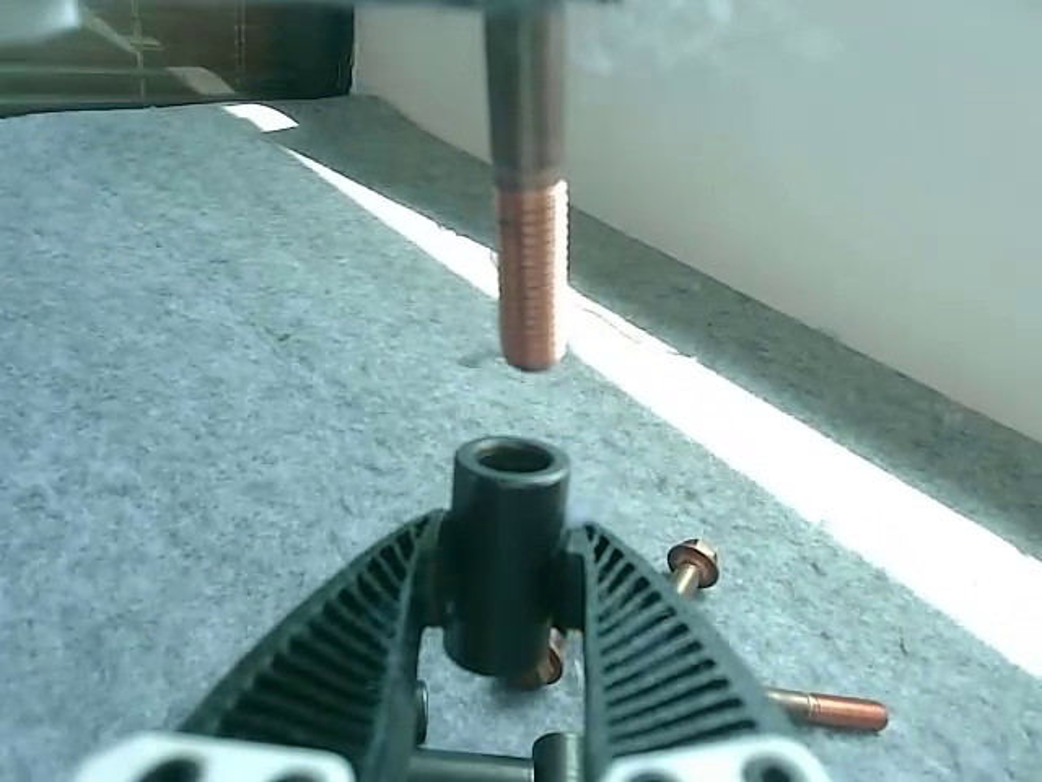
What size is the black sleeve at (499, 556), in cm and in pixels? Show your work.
Actual size ≈ 4.0 cm
Edges: (486, 675), (513, 437)
Apparent size = √((513 - 486)² + (675 - 437)²) = 240 px
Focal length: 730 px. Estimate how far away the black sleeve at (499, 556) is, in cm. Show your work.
Depth = focal length × actual size / apparent size = 730 × 4.0 / 240 = 12.2 cm
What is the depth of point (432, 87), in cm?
66.7
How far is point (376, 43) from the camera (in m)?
0.70
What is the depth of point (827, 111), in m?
0.44
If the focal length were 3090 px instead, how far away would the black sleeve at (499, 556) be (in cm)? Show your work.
Depth = focal length × actual size / apparent size = 3090 × 4.0 / 240 = 51.5 cm
